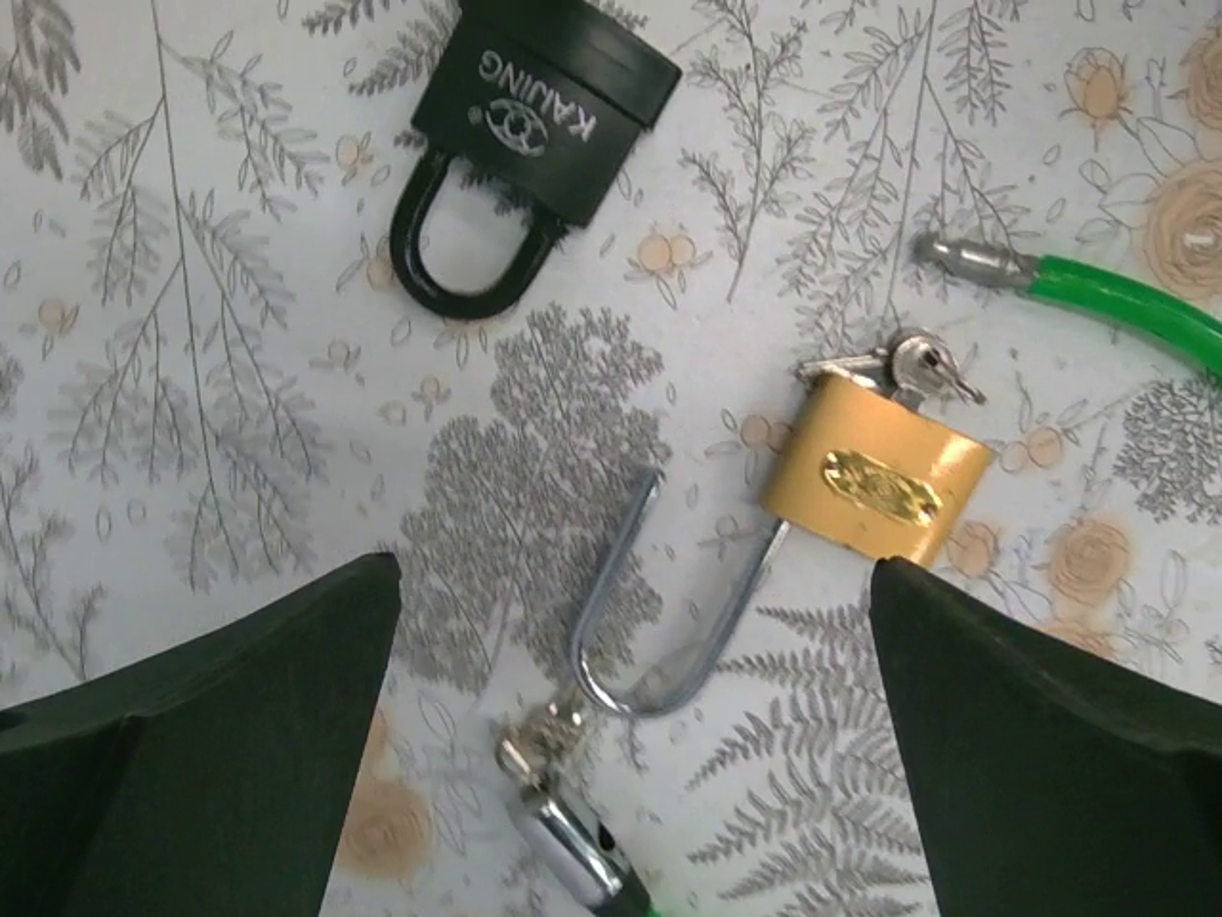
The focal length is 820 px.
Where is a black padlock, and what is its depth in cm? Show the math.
Pixel: (550, 86)
Endpoints: (423, 100), (594, 212)
Span in the image = √((594 − 423)² + (212 − 100)²) = 204 px
True span ≈ 5.1 cm
Distance = focal length × true span ÷ span in the image = 820 × 5.1 ÷ 204 = 20.5 cm
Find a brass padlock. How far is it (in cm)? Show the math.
Pixel: (877, 476)
Endpoints: (791, 435), (956, 518)
Span in the image = √((956 − 791)² + (518 − 435)²) = 185 px
True span ≈ 5.7 cm
Distance = focal length × true span ÷ span in the image = 820 × 5.7 ÷ 185 = 25.3 cm
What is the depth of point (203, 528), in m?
0.253
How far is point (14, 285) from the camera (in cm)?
23.4
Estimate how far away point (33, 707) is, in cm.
8.4
